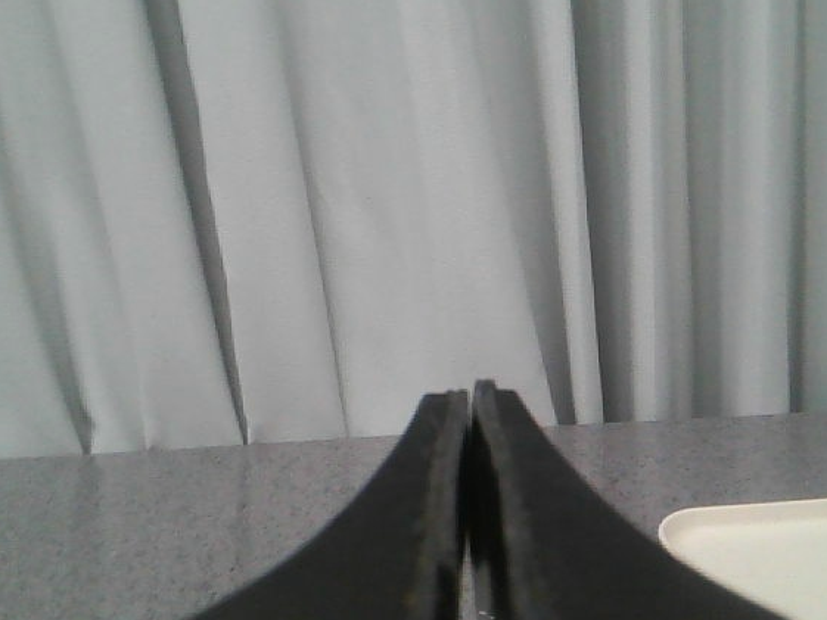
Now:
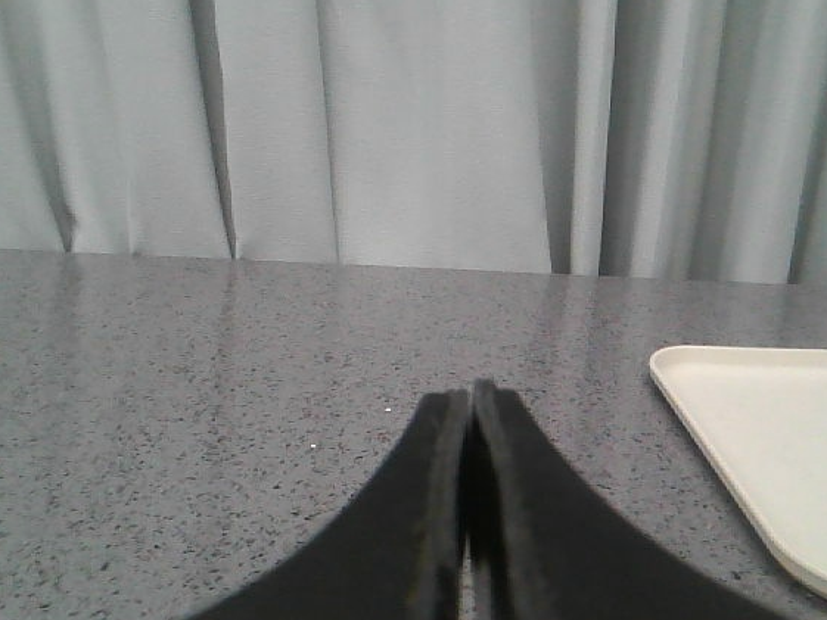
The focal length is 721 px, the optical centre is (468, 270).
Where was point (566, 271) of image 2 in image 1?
[571, 422]
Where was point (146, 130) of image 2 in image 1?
[158, 331]
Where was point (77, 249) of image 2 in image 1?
[96, 451]
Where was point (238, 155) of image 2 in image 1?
[245, 344]
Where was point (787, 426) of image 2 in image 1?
[801, 594]
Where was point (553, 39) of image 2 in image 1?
[532, 205]
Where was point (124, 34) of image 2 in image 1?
[135, 247]
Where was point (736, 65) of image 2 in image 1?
[706, 210]
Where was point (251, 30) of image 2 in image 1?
[252, 231]
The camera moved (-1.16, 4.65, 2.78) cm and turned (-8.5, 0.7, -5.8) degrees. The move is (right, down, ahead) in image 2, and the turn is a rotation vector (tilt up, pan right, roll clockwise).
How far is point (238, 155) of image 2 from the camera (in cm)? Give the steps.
Match in image 1: (245, 344)
Lens distortion: small
Without the rotation = (245, 344) rotated by (8.5, -0.7, 5.8) degrees = (235, 214)
Parallax in y = 214 - 155 = 59 px
Pixels from centre = 214 - 270 = -56 px
Depth = (focal length * move down - pixels from centre * move ahead) / parallax = (721 * 4.65 - (-56) * 2.78) / 59 = (3352.65 - (-155.68)) / 59 = 3508.33 / 59 = 59.5 cm
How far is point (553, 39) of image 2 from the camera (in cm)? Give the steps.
Match in image 1: (532, 205)
Lens distortion: small
Without the rotation = (532, 205) rotated by (8.5, -0.7, 5.8) degrees = (536, 102)
Parallax in y = 102 - 39 = 63 px
Pixels from centre = 102 - 270 = -168 px
Depth = (focal length * move down - pixels from centre * move ahead) / parallax = (721 * 4.65 - (-168) * 2.78) / 63 = (3352.65 - (-467.04)) / 63 = 3819.69 / 63 = 60.6 cm
